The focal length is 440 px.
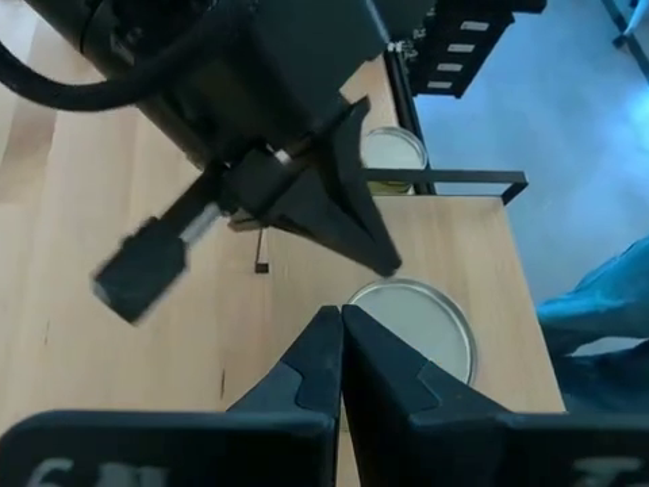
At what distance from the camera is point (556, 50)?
2290mm

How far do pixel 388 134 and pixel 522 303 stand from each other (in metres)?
0.213

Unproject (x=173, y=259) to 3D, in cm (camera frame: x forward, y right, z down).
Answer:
(15.0, -5.3, 0.5)

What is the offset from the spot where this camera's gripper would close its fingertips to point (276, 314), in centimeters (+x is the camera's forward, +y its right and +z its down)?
(18.7, -3.6, 2.8)

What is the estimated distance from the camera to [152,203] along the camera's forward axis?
0.475m

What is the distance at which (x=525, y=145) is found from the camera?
6.338 feet

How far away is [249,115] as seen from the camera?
0.138 meters

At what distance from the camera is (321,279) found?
0.315 metres

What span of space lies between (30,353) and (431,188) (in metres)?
0.389

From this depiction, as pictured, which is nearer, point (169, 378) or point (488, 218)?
point (488, 218)

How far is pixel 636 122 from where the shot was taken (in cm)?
214.4

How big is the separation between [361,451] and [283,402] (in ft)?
0.105

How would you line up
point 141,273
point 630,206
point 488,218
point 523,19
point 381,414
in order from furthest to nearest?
point 523,19 > point 630,206 > point 488,218 > point 141,273 > point 381,414

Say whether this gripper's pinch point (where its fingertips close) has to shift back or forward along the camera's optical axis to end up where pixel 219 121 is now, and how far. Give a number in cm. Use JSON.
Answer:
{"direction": "forward", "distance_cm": 4.6}

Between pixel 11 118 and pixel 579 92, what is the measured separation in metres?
2.379

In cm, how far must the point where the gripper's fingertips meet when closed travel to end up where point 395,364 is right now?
3.7

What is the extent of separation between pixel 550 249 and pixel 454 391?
1.829 metres

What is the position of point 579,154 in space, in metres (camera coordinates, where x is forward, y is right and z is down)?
(1.970, 1.101, -0.384)

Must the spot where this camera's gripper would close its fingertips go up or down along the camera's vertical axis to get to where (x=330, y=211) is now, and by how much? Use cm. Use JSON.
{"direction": "up", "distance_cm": 3.4}

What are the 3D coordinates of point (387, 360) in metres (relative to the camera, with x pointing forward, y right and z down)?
(0.075, 0.011, 0.020)

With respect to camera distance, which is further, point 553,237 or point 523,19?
point 523,19

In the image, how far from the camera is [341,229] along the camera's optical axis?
194 mm

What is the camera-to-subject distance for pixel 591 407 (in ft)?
3.107

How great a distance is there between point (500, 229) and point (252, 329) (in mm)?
247

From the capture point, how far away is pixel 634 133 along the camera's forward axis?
2.105 metres

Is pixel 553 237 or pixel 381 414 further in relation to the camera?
pixel 553 237

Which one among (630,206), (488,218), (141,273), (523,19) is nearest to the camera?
(141,273)
